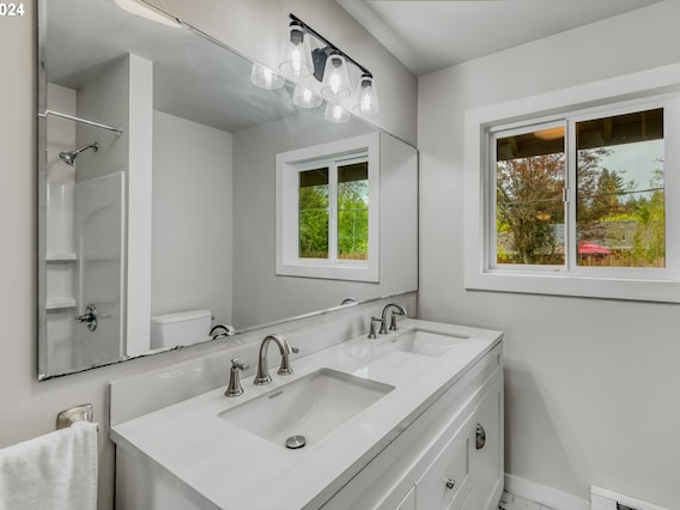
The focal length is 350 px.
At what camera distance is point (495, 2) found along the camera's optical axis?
146cm

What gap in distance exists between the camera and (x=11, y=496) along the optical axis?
0.63 meters

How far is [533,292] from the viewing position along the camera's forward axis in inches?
67.1

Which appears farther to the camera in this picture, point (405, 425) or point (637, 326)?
point (637, 326)

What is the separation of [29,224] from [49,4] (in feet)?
1.50

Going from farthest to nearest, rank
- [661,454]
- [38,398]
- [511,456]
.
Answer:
[511,456] > [661,454] > [38,398]

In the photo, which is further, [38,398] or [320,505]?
[38,398]

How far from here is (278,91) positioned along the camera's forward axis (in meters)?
1.25

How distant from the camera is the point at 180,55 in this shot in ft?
3.21

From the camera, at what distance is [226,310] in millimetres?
1106

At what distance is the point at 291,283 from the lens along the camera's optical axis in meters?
1.35

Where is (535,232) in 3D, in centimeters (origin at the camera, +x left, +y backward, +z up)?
(-105, -183, 12)

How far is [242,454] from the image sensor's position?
28.6 inches

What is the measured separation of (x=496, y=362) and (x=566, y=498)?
0.75m

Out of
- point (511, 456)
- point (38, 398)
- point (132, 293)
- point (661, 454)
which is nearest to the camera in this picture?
point (38, 398)

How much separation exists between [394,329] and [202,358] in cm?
101

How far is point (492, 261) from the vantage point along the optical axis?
6.37 ft

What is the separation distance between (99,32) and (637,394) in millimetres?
2273

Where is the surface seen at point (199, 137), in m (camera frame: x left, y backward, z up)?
(0.42, -1.06, 0.35)

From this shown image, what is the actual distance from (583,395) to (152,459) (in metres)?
1.79

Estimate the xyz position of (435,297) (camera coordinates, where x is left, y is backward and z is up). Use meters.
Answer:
(-0.56, -2.02, -0.25)

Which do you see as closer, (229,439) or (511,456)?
(229,439)

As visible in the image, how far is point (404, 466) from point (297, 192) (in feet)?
3.29
